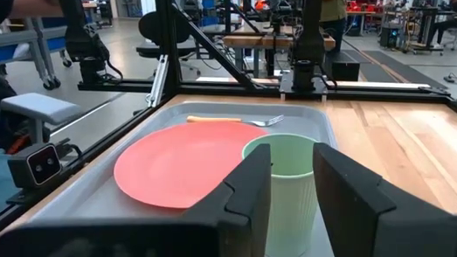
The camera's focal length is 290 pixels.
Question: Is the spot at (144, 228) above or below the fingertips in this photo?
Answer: Below

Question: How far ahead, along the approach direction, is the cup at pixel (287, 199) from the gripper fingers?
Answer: About 113 mm

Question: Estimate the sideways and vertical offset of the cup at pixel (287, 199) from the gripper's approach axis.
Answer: 5 mm right; 110 mm down

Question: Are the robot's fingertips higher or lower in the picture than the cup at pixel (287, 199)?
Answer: Higher

